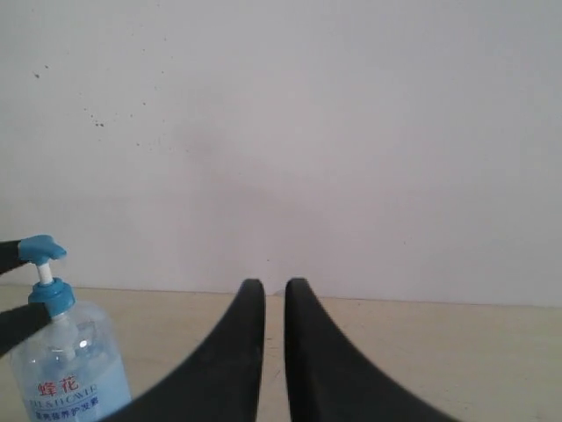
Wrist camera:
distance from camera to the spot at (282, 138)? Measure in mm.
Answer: 641 millimetres.
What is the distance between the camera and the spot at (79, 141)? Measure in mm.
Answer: Looks like 713 millimetres.
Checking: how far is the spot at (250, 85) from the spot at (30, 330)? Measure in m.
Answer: It's about 0.430 metres.
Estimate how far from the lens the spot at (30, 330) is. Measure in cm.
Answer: Estimated at 29.1 centimetres.
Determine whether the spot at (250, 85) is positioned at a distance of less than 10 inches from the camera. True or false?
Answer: False.
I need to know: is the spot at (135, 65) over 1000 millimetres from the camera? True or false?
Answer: False.
